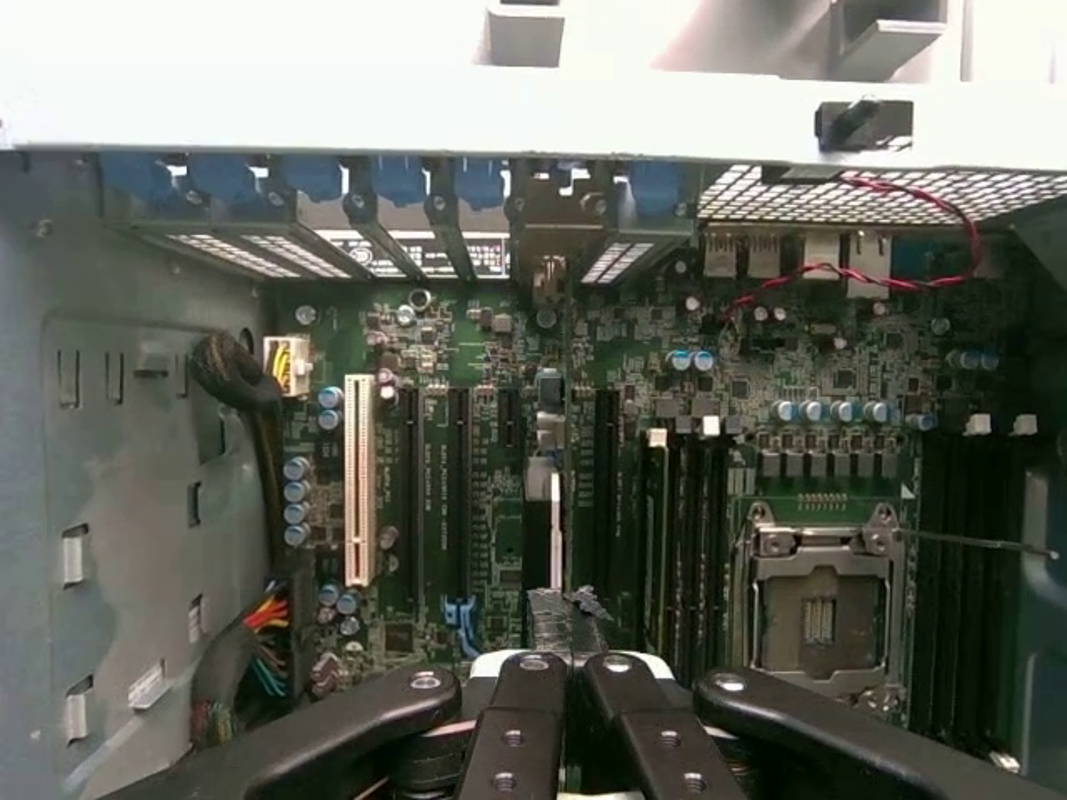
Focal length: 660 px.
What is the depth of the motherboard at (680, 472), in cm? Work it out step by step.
Real span ≈ 27.7 cm
Edges: (286, 453), (929, 485)
Span in the image = √((929 − 286)² + (485 − 453)²) = 644 px
Depth = focal length × real span / span in the image = 660 × 27.7 / 644 = 28.4 cm
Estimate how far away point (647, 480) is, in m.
0.27
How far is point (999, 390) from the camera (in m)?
0.28
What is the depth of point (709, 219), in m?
0.24
